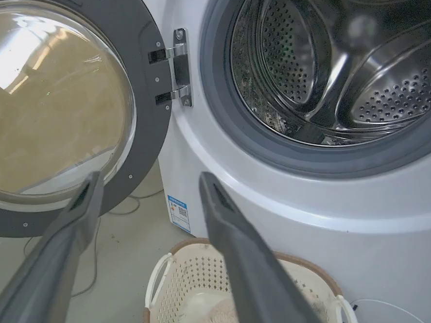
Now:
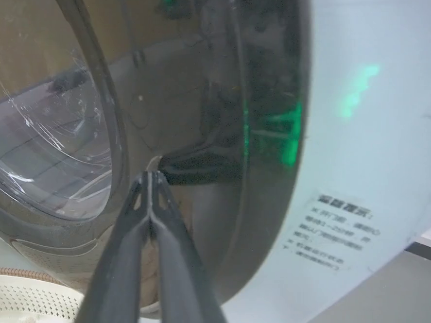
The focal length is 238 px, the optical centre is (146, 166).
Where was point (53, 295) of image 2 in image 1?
hidden
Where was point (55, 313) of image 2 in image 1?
hidden
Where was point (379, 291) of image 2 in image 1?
out of view
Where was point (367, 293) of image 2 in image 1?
out of view
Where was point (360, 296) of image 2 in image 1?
out of view
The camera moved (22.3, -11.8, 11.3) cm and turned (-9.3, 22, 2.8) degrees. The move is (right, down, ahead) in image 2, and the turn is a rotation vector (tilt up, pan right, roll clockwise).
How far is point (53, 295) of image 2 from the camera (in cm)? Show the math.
Match in image 1: hidden, so can't triangulate
Estimated depth ≈ 45.4 cm
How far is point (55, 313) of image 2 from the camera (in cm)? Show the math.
Match in image 1: hidden, so can't triangulate
Estimated depth ≈ 48.6 cm
